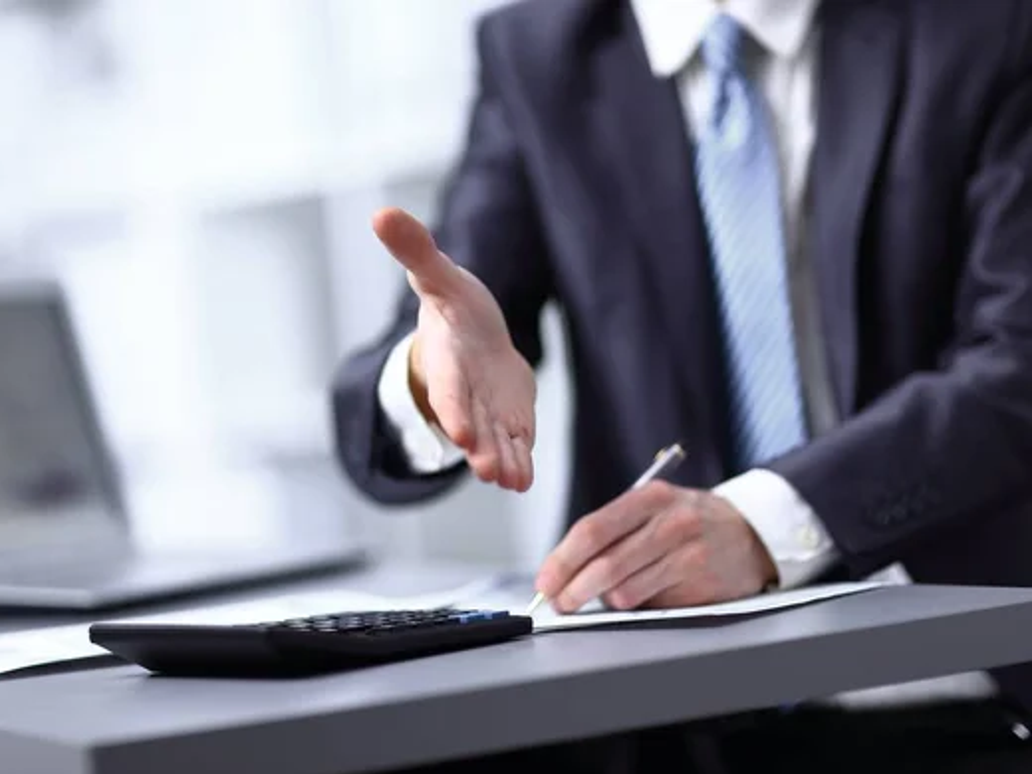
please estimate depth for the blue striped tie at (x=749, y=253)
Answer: The depth is 185.7 centimeters.
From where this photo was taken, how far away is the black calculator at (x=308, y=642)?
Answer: Somewhere near 122.1 centimeters.
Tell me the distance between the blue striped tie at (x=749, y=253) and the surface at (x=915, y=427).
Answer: The distance is about 27.2 centimeters.
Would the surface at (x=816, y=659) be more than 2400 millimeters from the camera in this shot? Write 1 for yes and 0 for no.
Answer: 0
